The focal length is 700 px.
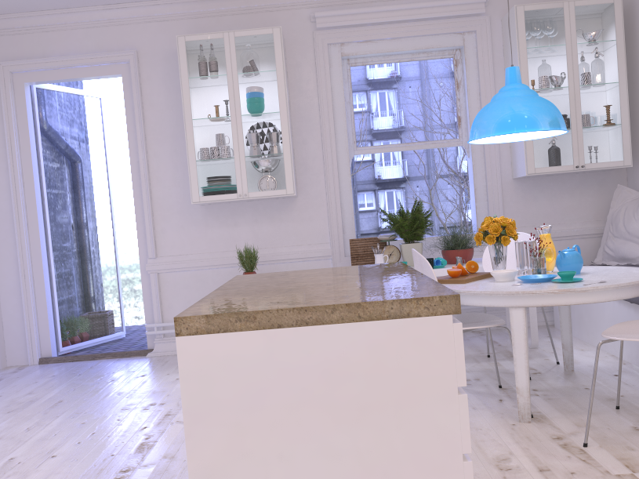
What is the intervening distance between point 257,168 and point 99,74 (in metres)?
1.66

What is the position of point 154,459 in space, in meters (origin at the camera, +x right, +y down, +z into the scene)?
(-0.76, 1.01, 3.16)

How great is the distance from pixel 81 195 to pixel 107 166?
1.53ft

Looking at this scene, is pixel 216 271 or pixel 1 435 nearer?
pixel 1 435

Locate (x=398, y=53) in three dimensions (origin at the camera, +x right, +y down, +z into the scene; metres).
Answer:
(0.67, -1.57, 5.91)

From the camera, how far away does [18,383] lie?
5.13m

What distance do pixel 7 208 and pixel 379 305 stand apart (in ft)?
16.8

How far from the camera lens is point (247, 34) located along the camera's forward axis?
213 inches

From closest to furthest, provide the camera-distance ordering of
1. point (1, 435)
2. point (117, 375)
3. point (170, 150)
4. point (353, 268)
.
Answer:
1. point (353, 268)
2. point (1, 435)
3. point (117, 375)
4. point (170, 150)

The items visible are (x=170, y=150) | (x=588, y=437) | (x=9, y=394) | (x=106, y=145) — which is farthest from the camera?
(x=106, y=145)

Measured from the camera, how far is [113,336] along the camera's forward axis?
22.1 feet

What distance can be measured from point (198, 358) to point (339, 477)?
423mm

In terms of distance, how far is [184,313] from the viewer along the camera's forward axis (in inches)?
64.1

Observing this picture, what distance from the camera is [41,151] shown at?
608 centimetres

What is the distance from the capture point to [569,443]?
2.95 m

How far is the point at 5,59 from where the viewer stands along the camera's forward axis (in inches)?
229

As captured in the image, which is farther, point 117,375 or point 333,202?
point 333,202

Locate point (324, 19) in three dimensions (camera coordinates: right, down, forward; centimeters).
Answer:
(4, -180, 570)

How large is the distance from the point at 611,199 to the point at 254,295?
473 cm

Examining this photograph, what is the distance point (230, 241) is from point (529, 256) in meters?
2.75

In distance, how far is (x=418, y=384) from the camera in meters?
1.58

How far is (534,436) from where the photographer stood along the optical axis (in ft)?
10.1

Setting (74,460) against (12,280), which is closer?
(74,460)
